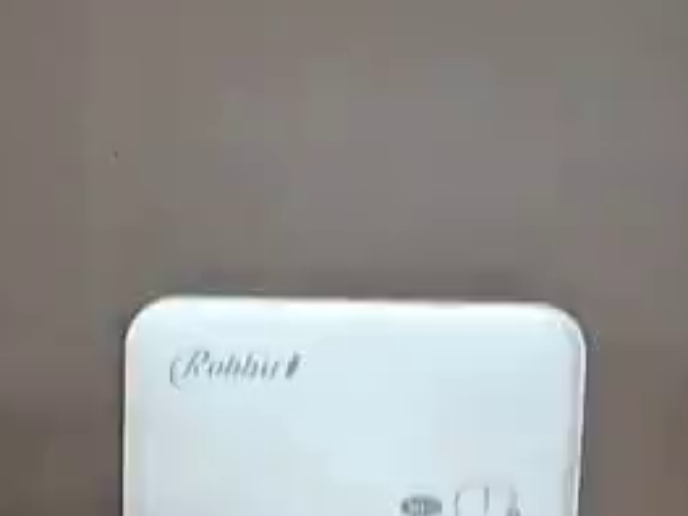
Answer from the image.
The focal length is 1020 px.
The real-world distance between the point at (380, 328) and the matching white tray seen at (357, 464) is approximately 9.4 cm.
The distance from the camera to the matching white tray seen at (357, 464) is 68.3 cm.
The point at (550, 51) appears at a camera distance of 69.8 cm.
